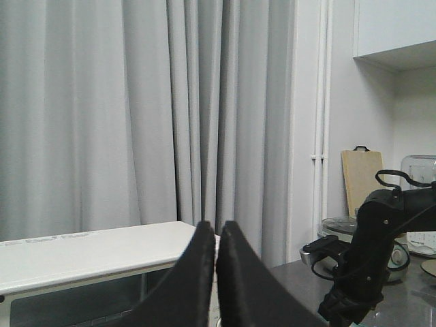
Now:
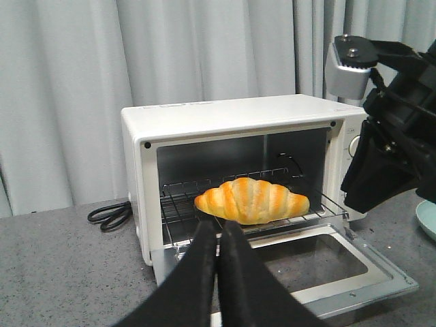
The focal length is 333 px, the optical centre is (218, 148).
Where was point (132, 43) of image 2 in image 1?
[4, 168]
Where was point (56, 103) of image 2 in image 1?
out of view
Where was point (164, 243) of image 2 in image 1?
out of view
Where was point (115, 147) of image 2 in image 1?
out of view
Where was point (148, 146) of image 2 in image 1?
[2, 300]
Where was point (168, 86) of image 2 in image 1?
[41, 213]
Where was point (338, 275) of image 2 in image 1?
out of view
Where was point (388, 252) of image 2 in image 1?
out of view
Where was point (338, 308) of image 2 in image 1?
out of view
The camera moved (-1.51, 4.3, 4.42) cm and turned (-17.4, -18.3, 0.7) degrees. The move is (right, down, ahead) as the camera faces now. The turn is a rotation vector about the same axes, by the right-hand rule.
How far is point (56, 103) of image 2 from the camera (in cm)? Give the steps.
Match in image 1: out of view, so can't triangulate
Estimated depth ≈ 65.1 cm
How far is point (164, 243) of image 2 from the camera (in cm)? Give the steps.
Match in image 1: out of view, so can't triangulate
Estimated depth ≈ 46.6 cm
